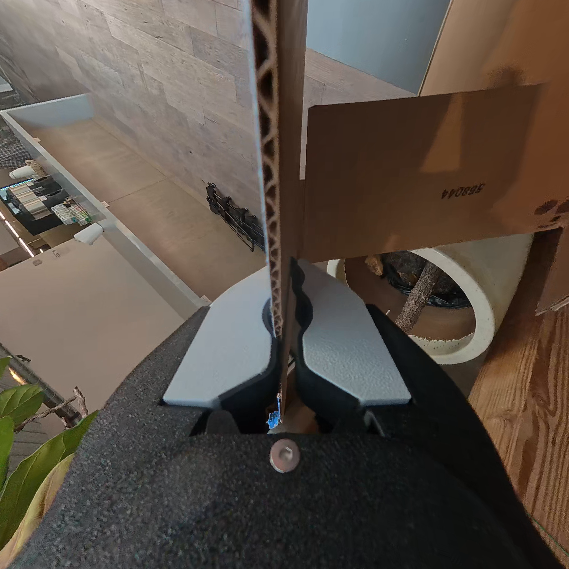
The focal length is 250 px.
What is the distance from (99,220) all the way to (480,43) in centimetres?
361.7

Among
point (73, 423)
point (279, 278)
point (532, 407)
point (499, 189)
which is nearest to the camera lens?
point (279, 278)

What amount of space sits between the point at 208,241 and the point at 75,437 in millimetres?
2482

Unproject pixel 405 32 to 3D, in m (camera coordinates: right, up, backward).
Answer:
(0.256, 0.531, -0.524)

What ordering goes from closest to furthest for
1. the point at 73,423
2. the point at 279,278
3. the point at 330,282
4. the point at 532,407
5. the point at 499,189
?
the point at 279,278 < the point at 330,282 < the point at 499,189 < the point at 532,407 < the point at 73,423

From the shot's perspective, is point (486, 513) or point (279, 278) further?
point (279, 278)

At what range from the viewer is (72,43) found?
313.7cm

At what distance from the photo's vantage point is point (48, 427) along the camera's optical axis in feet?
10.392

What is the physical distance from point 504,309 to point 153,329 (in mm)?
4770

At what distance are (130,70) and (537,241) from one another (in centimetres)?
371.7

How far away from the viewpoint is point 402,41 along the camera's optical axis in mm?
537

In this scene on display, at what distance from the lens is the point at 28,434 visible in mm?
2616

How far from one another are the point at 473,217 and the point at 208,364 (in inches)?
9.28

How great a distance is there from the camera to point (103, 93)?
3.398 meters

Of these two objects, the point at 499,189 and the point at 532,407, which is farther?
the point at 532,407

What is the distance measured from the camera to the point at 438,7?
18.66 inches

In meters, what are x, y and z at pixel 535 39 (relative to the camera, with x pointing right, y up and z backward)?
(0.152, 0.148, -0.149)

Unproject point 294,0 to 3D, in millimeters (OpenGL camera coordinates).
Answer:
(3, 76, -67)

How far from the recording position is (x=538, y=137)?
16.7cm

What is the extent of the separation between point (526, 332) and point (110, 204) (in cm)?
370.9

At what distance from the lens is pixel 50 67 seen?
13.757ft

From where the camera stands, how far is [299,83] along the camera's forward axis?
0.094 m

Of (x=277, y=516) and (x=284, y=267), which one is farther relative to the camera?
(x=284, y=267)
